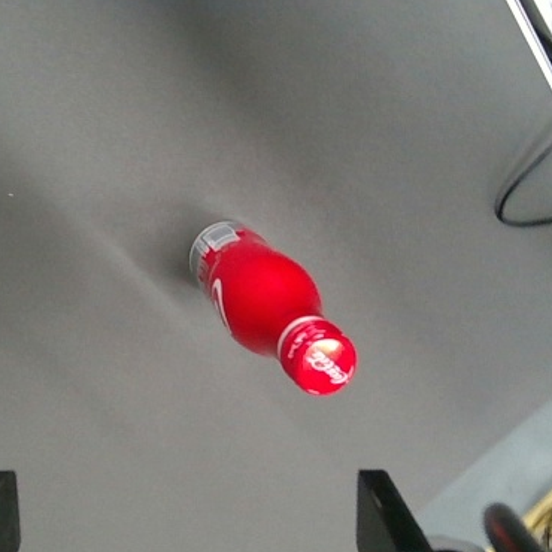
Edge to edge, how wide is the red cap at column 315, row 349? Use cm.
About 3.2 centimeters.
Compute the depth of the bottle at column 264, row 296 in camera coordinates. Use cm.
About 26.2 centimeters.
